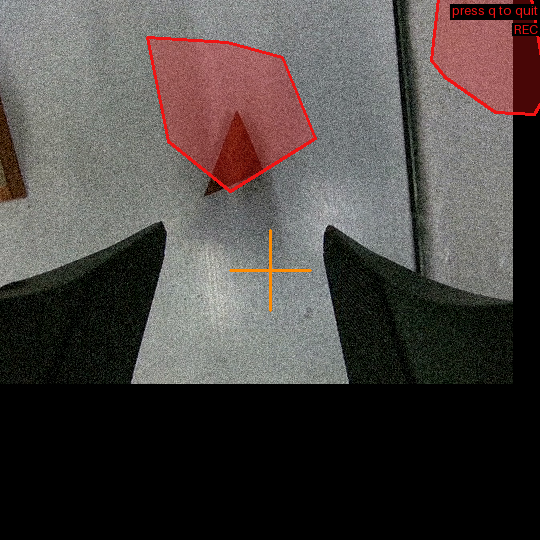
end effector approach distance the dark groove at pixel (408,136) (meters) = 0.10
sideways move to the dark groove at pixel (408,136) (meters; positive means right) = +0.12
